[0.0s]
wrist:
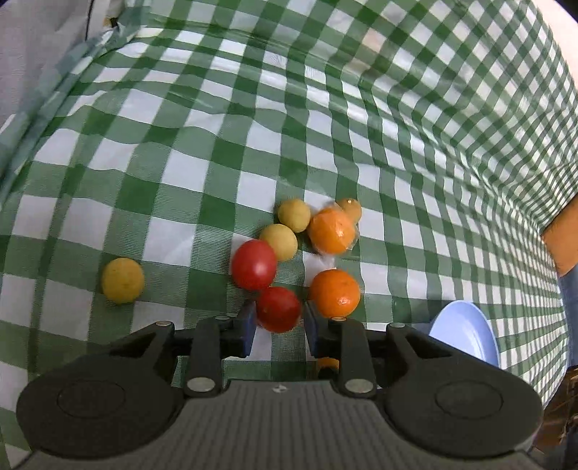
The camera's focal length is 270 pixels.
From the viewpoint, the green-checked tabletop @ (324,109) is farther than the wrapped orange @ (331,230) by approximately 97 mm.
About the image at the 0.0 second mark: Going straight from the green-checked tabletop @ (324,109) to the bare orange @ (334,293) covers 235 mm.
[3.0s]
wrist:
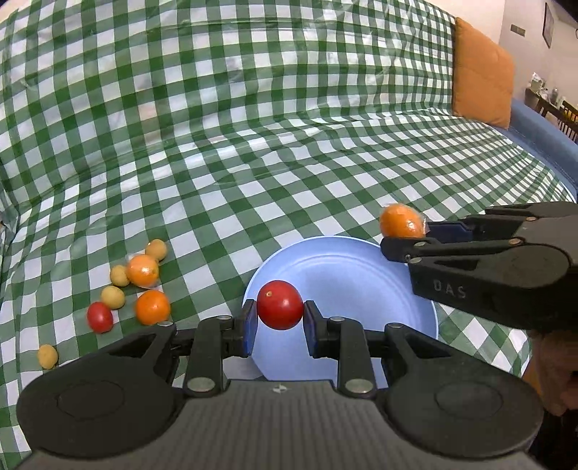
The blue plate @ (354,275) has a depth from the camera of 303 mm.
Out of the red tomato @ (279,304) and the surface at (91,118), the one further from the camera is the surface at (91,118).
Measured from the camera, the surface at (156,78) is 387 mm away.
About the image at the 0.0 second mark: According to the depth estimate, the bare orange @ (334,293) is 187 mm from the camera.
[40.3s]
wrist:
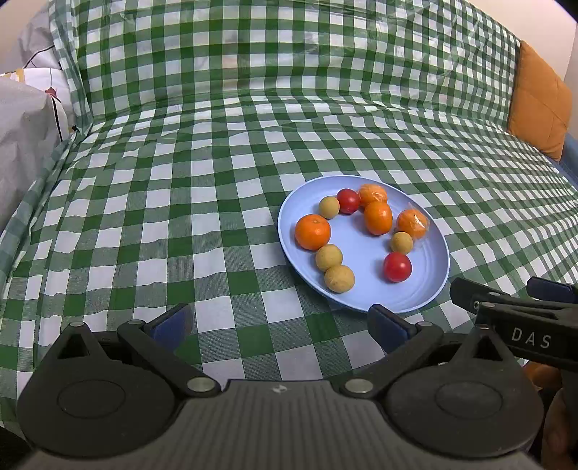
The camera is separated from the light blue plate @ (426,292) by 246 mm.
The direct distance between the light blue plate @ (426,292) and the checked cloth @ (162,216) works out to 311 mm.
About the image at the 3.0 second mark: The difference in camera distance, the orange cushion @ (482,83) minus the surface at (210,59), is 294 mm.
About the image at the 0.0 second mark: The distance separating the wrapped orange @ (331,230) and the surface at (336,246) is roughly 13 mm.
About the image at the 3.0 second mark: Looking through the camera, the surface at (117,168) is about 427 mm away.
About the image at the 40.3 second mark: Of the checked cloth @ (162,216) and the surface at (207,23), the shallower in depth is the checked cloth @ (162,216).
